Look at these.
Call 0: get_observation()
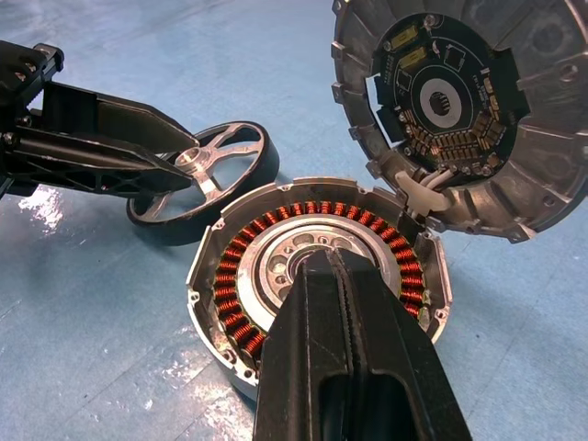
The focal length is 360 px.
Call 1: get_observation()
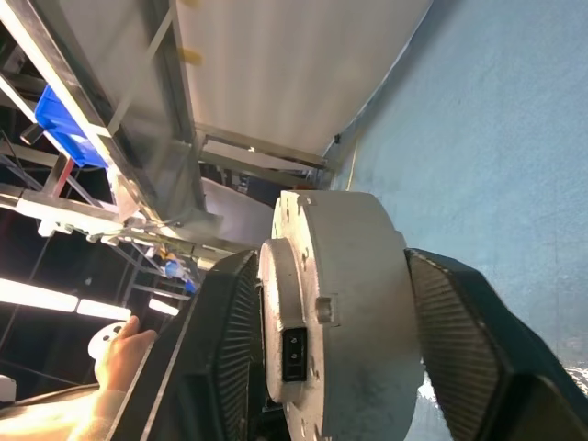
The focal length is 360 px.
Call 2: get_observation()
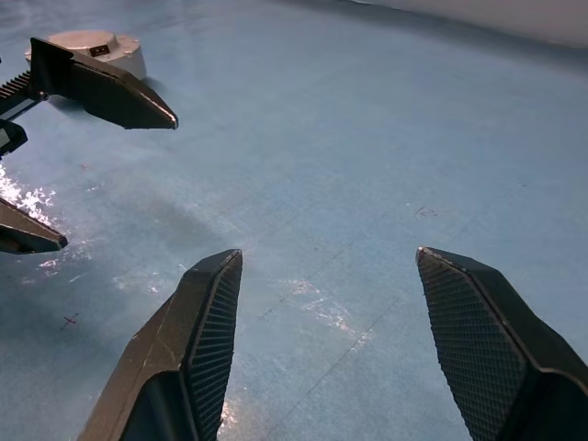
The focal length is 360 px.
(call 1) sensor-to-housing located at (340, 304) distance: 8.4 cm
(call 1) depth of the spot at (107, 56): 49.2 cm
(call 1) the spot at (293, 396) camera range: 9.8 cm
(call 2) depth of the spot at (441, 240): 23.3 cm
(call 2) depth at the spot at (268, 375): 16.8 cm
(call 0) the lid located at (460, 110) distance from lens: 11.0 cm
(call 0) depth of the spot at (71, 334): 16.4 cm
